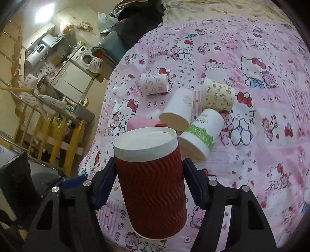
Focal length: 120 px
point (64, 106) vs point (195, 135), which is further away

Looks like point (64, 106).

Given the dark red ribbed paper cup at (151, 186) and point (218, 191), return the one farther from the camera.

The dark red ribbed paper cup at (151, 186) lies farther out.

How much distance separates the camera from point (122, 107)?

Roughly 39.2 centimeters from the viewpoint.

